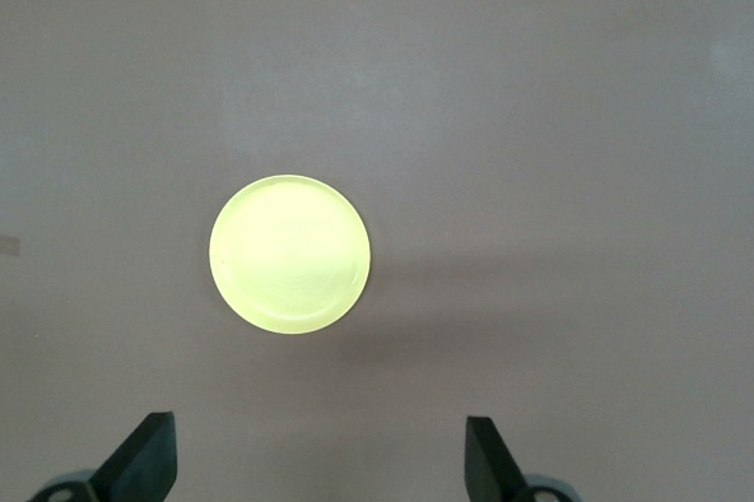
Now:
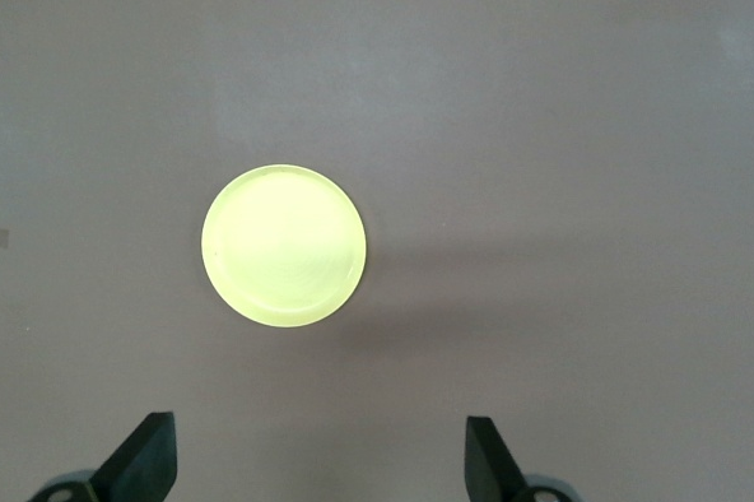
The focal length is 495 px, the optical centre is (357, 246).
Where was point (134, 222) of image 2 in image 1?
[143, 231]
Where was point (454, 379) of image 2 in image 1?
[456, 385]
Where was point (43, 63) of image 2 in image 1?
[57, 76]
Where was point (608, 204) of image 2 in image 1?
[606, 214]
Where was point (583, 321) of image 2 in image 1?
[583, 329]
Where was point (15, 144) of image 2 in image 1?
[28, 155]
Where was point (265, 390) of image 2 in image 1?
[270, 396]
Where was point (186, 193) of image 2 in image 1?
[194, 202]
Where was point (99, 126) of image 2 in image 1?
[110, 137]
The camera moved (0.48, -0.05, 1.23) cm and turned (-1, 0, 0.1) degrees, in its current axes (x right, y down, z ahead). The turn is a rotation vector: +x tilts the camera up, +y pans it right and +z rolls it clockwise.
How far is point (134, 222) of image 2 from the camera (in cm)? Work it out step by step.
Same point in image 1: (143, 231)
Lens distortion: small
With the camera's turn undone = (143, 231) rotated by (1, 0, -0.1) degrees = (143, 223)
Parallax in x = 143 - 134 = 9 px, too small to triangulate
Depth by eye: about 57.3 cm
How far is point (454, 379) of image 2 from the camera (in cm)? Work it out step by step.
Same point in image 1: (456, 385)
Lens distortion: small
With the camera's turn undone = (456, 385) rotated by (1, 0, -0.1) degrees = (456, 376)
Parallax in y = 376 - 379 = -3 px, too small to triangulate
Depth by eye: about 58.8 cm
